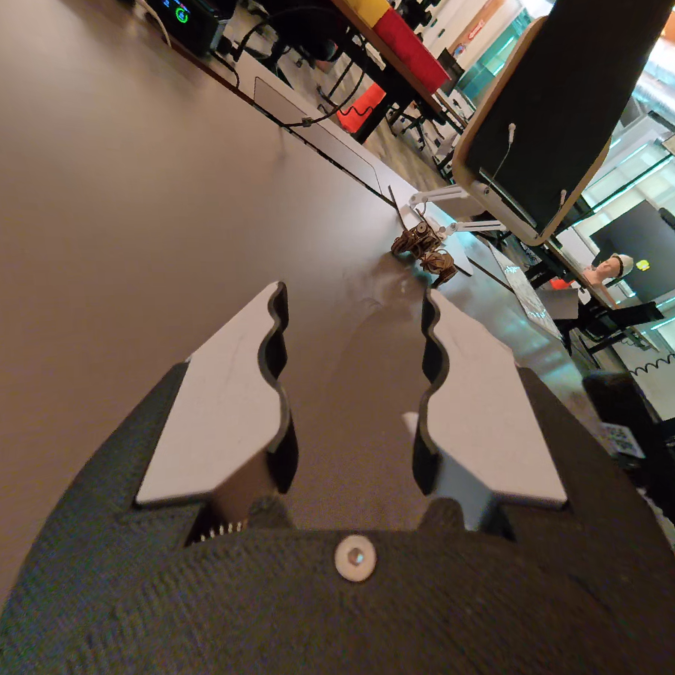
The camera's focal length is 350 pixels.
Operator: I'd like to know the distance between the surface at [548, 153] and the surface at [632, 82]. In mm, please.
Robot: About 216 mm.
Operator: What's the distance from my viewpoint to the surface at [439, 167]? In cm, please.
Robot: 468.2 cm from the camera.
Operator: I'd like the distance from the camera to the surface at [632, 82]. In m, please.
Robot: Close to 0.545 m.
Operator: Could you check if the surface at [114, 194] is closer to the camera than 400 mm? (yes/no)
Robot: yes
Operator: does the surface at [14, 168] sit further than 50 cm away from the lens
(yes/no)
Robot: no
